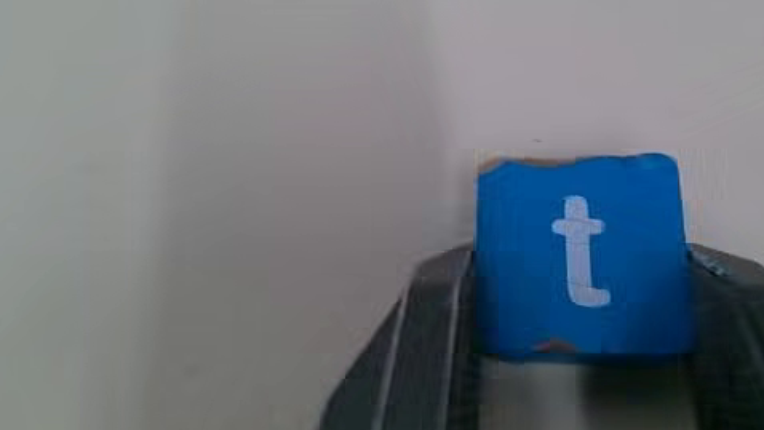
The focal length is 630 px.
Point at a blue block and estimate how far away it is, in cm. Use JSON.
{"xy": [580, 240], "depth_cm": 9.6}
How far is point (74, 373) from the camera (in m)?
0.100
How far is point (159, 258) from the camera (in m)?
0.109
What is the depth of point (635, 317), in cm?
9.2
